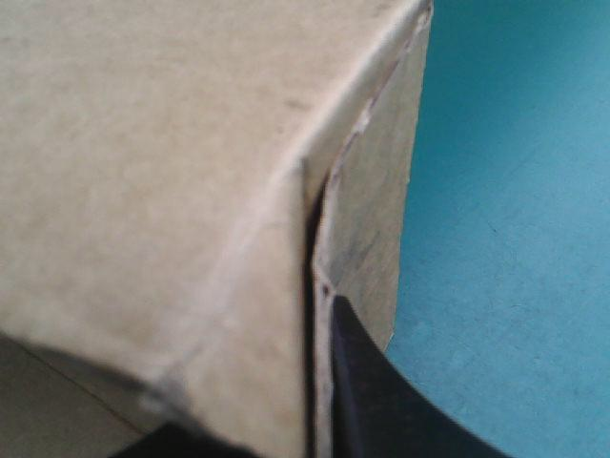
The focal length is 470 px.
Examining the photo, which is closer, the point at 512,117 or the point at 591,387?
the point at 591,387

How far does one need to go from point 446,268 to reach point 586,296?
68 millimetres

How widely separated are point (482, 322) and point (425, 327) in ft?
0.093

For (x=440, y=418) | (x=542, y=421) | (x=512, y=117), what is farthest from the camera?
(x=512, y=117)

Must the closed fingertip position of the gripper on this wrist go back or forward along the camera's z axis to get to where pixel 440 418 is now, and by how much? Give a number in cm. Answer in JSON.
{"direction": "back", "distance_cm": 5.3}

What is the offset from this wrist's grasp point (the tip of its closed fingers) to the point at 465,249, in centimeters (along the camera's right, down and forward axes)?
(8.7, -0.9, 13.5)

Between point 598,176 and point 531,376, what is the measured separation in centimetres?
12.3

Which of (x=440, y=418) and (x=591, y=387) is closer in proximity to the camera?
(x=440, y=418)

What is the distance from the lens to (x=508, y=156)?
284 mm

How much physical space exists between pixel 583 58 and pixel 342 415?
33.0cm

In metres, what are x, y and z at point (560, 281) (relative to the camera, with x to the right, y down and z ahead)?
(0.131, 0.038, 0.243)

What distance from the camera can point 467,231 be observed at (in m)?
0.263

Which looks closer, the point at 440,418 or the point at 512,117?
the point at 440,418

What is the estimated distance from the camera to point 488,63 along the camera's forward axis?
1.065ft

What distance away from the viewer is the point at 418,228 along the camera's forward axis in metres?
0.268

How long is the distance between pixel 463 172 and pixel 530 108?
0.066m

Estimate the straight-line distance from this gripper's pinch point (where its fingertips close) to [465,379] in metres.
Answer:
0.137

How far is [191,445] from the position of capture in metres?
0.060

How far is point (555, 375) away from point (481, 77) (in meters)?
0.192

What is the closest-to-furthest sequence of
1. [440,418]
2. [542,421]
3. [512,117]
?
[440,418]
[542,421]
[512,117]

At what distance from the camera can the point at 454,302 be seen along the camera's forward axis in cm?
24.4

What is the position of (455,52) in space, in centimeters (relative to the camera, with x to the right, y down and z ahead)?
(10.6, -10.8, 33.4)

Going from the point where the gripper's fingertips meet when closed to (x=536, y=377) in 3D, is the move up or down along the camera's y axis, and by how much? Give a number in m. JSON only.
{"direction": "down", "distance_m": 0.047}

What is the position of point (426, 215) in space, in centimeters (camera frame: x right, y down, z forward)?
(7.1, 0.5, 27.1)

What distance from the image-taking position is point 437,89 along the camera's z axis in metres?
0.319

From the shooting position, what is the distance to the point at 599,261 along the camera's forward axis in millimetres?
245

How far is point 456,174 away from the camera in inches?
11.14
